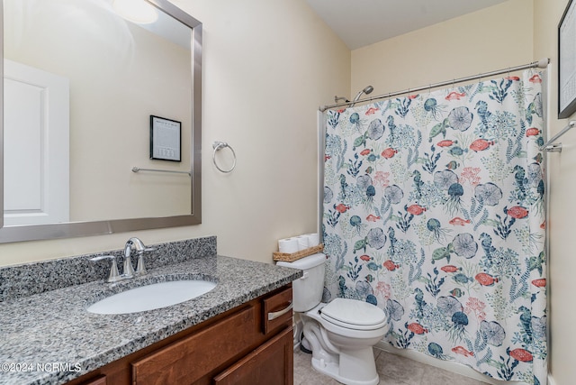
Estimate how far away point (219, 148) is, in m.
1.515
